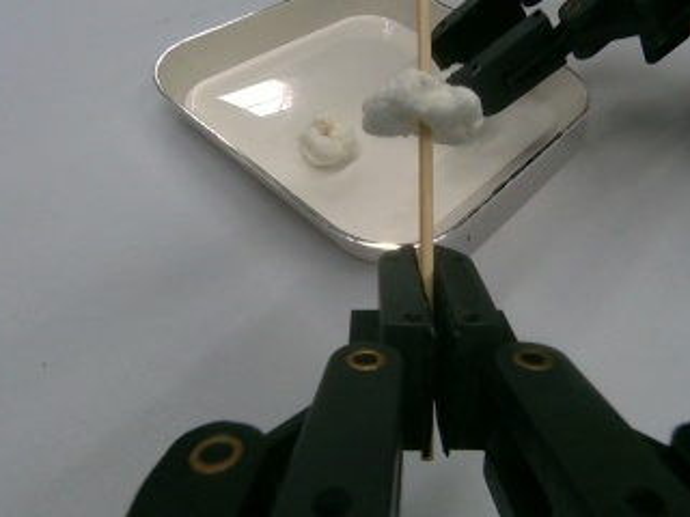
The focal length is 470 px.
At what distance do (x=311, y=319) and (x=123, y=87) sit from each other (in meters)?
0.149

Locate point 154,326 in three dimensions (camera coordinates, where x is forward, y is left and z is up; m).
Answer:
(0.149, 0.059, -0.021)

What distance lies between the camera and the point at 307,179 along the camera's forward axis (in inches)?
7.33

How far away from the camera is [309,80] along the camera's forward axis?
0.225 metres

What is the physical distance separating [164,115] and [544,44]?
0.157 m

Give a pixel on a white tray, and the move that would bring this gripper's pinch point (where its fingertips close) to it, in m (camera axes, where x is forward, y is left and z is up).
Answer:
(238, 59), offset (0.115, 0.067, 0.104)

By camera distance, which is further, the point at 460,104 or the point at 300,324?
the point at 300,324

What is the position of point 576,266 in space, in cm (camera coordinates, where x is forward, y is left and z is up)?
(16.9, -8.6, -0.3)

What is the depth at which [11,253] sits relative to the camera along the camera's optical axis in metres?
0.163

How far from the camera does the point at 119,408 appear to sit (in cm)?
13.3

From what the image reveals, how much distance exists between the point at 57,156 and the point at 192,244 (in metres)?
0.074

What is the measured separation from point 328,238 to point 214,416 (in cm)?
6.8

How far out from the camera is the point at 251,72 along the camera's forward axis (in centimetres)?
22.7

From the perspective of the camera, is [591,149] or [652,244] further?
[591,149]

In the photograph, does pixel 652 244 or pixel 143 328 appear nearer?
pixel 143 328

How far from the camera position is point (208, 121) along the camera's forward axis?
0.672 feet

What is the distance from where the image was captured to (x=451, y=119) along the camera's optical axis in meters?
0.079

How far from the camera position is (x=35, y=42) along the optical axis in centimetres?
23.7

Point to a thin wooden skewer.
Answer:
(425, 184)
